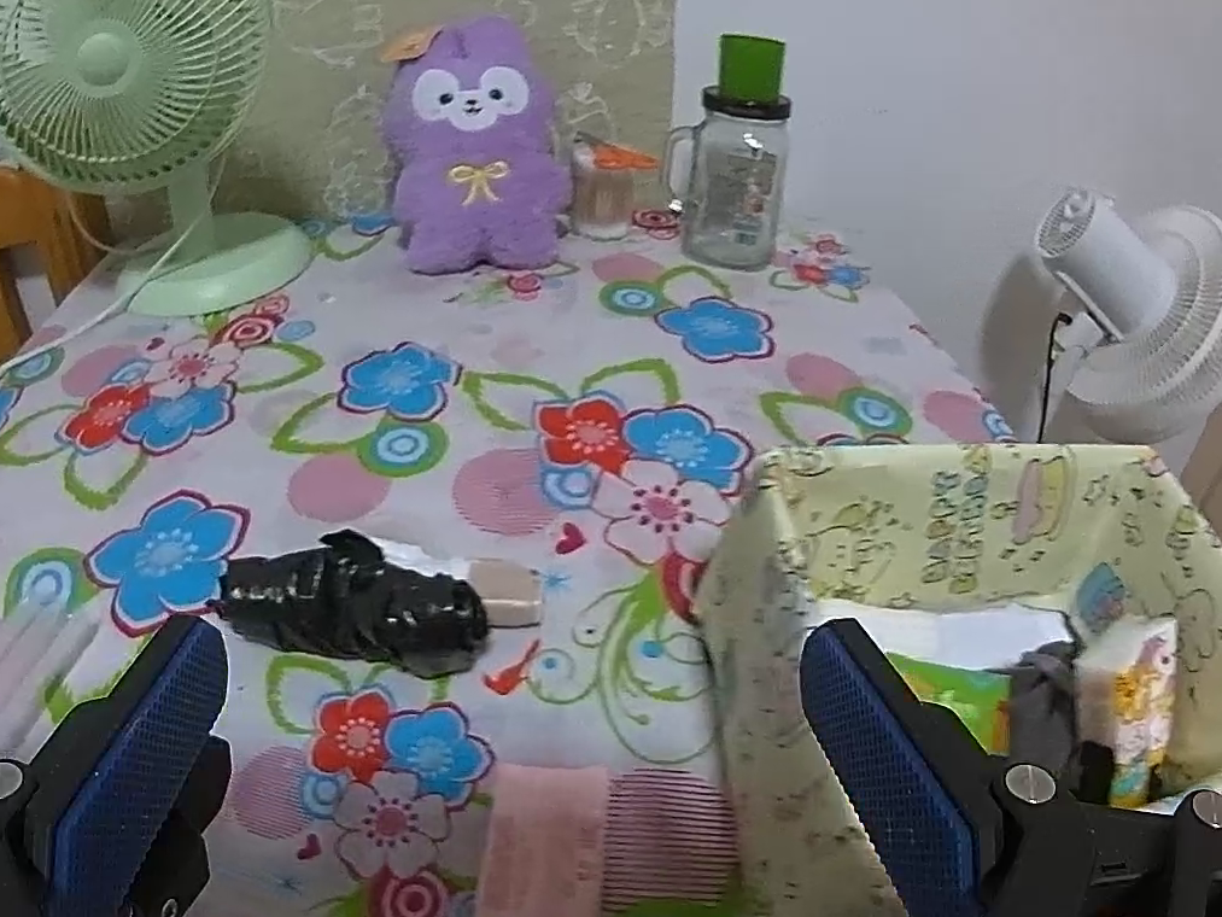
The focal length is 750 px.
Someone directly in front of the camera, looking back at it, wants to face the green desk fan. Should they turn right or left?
right
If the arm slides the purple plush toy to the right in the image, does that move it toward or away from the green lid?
toward
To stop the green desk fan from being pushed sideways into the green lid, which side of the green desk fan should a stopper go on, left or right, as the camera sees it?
right
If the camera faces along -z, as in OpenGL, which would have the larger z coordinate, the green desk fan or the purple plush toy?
the green desk fan
